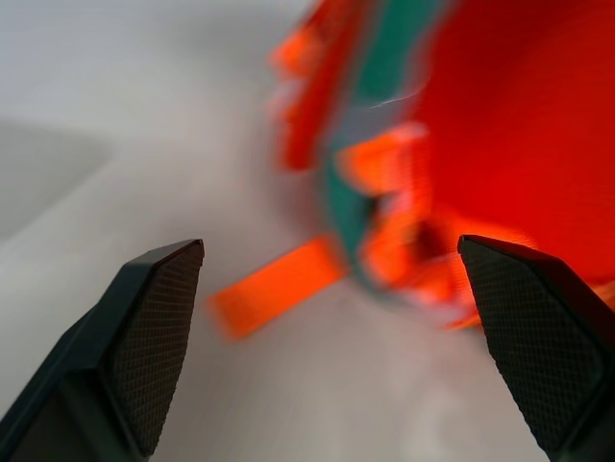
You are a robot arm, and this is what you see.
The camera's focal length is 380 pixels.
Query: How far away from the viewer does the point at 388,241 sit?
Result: Around 15.3 centimeters.
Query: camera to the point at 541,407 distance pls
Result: Around 6.9 centimeters.
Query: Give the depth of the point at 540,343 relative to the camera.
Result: Around 6.9 centimeters.
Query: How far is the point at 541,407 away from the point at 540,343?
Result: Around 1.2 centimeters.
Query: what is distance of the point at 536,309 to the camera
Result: Around 7.0 centimeters.
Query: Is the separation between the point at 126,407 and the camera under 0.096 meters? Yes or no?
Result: Yes.
